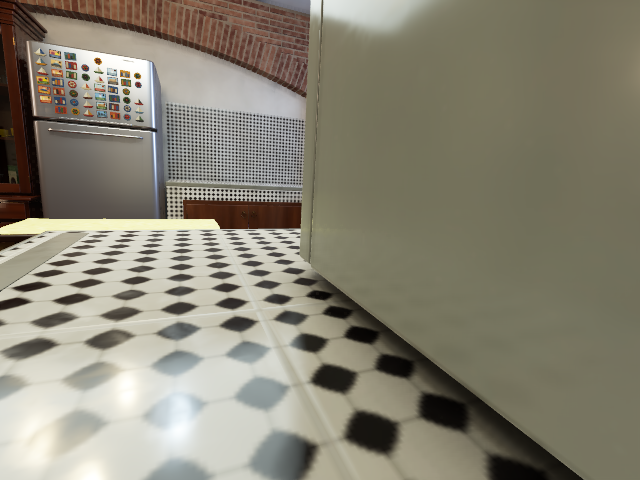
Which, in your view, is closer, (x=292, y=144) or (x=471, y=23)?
(x=471, y=23)

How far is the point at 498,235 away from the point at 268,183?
3.324 meters

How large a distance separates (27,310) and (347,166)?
21.7 cm

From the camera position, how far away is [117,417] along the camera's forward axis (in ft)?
0.385

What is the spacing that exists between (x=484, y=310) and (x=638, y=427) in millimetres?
46

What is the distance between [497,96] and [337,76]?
5.37 inches

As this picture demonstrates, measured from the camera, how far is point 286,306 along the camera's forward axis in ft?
0.740

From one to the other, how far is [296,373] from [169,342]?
0.072 m

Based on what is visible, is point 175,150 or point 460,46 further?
point 175,150

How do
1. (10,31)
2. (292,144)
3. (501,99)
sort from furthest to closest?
(292,144)
(10,31)
(501,99)

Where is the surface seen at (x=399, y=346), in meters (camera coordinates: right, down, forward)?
(0.044, 0.059, 0.179)

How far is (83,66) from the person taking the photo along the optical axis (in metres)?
2.034

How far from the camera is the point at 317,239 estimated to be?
0.258 meters

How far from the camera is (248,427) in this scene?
11.6cm

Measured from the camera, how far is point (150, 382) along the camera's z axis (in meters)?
0.137

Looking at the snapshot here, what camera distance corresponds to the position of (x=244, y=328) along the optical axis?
190mm

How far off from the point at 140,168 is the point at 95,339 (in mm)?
2455

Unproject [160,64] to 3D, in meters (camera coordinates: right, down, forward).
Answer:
(-1.376, -1.514, 2.781)

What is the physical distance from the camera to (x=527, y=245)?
9.9 centimetres

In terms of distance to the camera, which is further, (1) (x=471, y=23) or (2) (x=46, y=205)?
(2) (x=46, y=205)

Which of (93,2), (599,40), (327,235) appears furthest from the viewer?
(93,2)

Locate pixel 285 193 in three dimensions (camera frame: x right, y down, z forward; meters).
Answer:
(-0.292, -0.394, 2.730)

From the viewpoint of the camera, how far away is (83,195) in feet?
7.132
